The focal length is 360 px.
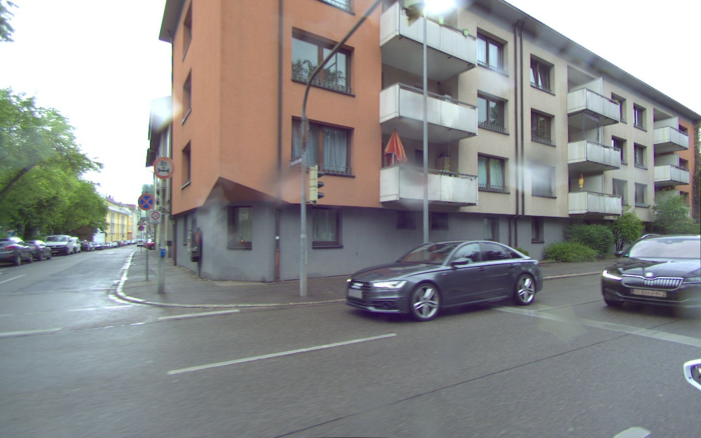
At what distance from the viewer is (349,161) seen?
1261 cm

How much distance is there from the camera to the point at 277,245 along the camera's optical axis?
37.2ft

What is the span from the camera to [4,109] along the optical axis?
2544 centimetres

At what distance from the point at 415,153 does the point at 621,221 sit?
14785 mm

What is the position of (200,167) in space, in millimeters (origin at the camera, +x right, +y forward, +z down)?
(-5012, 11822, -1717)

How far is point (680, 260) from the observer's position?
6618mm

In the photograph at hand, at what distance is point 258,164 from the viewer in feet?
34.9

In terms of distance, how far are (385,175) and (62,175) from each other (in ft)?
120

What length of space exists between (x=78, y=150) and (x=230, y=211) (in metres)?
30.7

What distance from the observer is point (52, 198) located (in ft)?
153

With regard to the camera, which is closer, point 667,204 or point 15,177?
point 667,204

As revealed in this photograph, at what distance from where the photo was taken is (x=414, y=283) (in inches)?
253

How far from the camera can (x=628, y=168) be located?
2551cm

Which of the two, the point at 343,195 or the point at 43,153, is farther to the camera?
the point at 43,153

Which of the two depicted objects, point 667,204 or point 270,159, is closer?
point 270,159

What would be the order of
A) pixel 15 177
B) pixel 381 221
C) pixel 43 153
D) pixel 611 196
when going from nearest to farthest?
pixel 381 221 < pixel 611 196 < pixel 43 153 < pixel 15 177

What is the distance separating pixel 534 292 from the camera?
807cm

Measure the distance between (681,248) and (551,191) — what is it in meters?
14.3

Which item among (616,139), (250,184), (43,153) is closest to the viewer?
(250,184)

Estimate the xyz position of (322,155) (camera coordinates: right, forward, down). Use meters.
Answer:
(-1.06, 12.36, -2.20)

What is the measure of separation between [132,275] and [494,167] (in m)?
16.5

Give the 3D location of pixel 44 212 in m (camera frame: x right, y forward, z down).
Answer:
(-39.16, 45.57, -1.10)

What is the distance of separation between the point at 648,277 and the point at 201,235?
12.6 m
